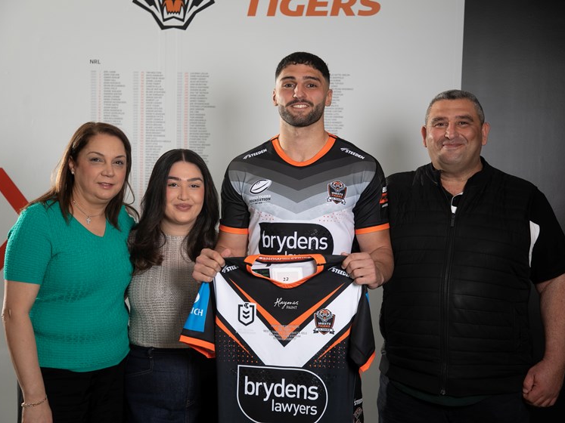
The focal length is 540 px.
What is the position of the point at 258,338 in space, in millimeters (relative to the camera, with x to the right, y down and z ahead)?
(-85, 449, 1888)

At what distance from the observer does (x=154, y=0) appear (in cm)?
345

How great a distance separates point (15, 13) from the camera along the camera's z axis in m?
3.56

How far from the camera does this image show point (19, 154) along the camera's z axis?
11.8 ft

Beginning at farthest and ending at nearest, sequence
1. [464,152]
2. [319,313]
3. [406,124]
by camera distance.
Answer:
[406,124], [464,152], [319,313]

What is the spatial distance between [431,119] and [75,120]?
93.4 inches

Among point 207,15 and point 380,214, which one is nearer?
point 380,214

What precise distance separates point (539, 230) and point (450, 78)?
1359 millimetres

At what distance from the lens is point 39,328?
1.98m

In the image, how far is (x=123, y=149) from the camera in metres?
2.15

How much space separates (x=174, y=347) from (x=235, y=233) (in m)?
0.52

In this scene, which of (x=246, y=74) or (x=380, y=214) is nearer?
(x=380, y=214)

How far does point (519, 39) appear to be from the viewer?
3.13 m

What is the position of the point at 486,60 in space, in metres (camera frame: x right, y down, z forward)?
(1.21, -0.89, 3.16)

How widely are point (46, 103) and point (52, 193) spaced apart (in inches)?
70.8

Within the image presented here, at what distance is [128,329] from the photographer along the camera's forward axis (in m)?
2.16

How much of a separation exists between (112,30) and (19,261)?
6.93 feet

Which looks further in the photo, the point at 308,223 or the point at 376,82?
the point at 376,82

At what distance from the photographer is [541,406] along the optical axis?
2.13 metres

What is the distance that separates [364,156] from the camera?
7.17ft

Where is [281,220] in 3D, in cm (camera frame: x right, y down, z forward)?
(0, 3, 215)

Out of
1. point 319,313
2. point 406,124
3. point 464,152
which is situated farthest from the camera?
point 406,124

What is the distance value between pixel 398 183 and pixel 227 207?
2.50 feet
